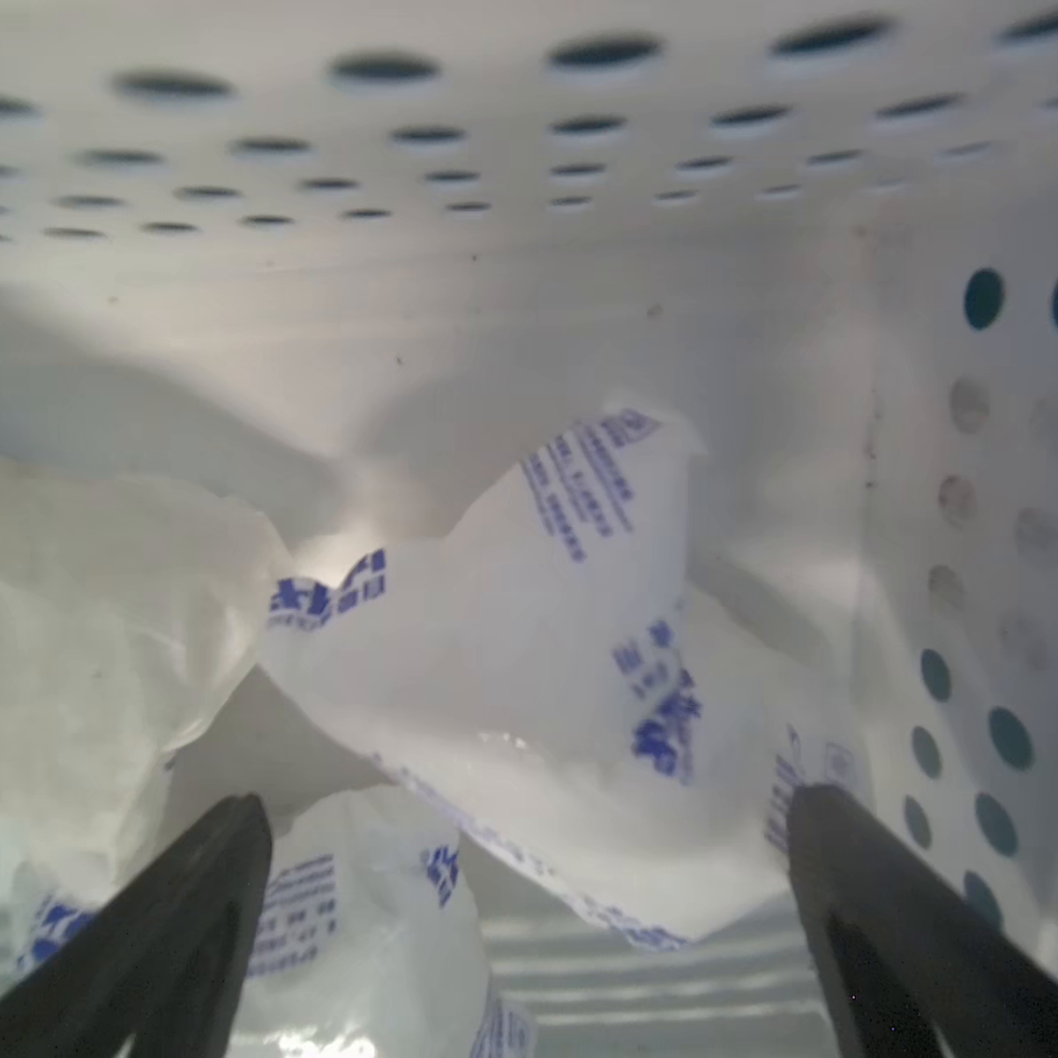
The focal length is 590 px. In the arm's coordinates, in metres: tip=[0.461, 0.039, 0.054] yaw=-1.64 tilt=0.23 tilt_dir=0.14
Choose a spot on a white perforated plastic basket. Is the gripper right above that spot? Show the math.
White perforated plastic basket: pixel (283, 254)
Spot straight below the gripper: (539, 848)
Error right in the picture: about -0.045 m
Error up in the picture: about 0.086 m
Picture right, in the arm's axes = (cos(yaw), sin(yaw)) = (cos(-1.64), sin(-1.64)) = (-0.069, -0.998)
Picture up, in the arm's axes = (-sin(yaw), cos(yaw)) = (0.998, -0.069)
Move = error right * picture right + error up * picture up = -0.045 * (-0.069, -0.998) + 0.086 * (0.998, -0.069) = (0.089, 0.039) m
Target = tip + move = (0.461, 0.039) + (0.089, 0.039) = (0.550, 0.078) m
Distance to move = sqrt(0.089^2 + 0.039^2) = 0.097 m
Lined up (within 0.02 m)? 0.097 >= 0.02, so no
